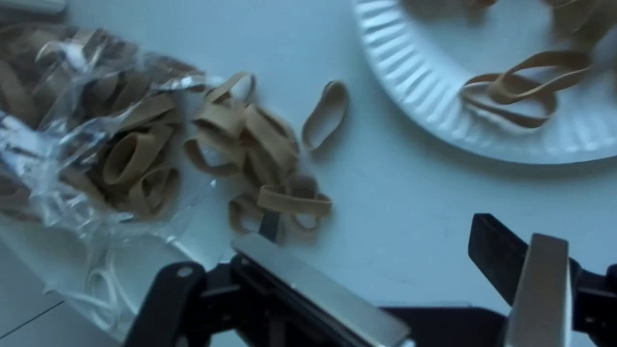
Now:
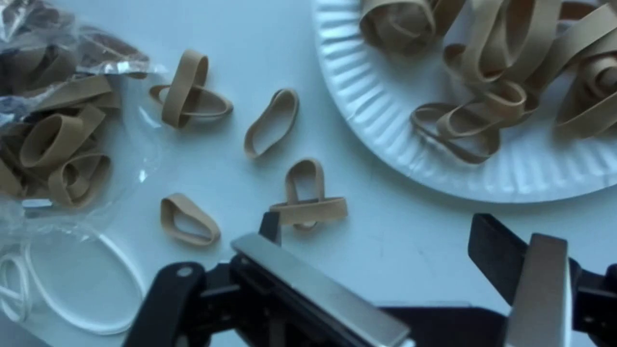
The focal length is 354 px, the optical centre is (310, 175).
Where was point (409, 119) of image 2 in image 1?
[459, 95]
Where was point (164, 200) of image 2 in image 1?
[230, 202]
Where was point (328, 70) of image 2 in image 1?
[374, 57]
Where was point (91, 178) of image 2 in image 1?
[163, 190]
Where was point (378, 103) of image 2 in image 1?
[426, 82]
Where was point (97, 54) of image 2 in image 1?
[162, 74]
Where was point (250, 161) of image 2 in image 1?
[308, 156]
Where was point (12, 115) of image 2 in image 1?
[104, 135]
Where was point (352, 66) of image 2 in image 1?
[397, 49]
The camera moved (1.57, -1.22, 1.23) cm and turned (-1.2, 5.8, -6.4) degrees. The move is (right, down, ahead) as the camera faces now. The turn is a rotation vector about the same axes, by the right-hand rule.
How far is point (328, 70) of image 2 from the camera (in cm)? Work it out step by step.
Match in image 1: (374, 57)
Lens distortion: small
Without the rotation = (374, 57) rotated by (1.2, -5.8, 6.4) degrees = (351, 56)
Disparity in x = 351 - 328 = 23 px
Pixels from centre = 351 - 310 = 41 px
Depth = (focal length × move right - pixels from centre × move ahead) / disparity = (354 × 1.57 - 41 × 1.23) / 23 = (555.78 - 50.43) / 23 = 505.35 / 23 = 22.0 cm
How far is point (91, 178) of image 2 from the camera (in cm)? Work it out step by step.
Match in image 1: (163, 190)
Lens distortion: small
Without the rotation = (163, 190) rotated by (1.2, -5.8, 6.4) degrees = (119, 164)
Disparity in x = 119 - 91 = 28 px
Pixels from centre = 119 - 310 = -191 px
Depth = (focal length × move right - pixels from centre × move ahead) / disparity = (354 × 1.57 - (-191) × 1.23) / 28 = (555.78 - (-234.93)) / 28 = 790.71 / 28 = 28.2 cm
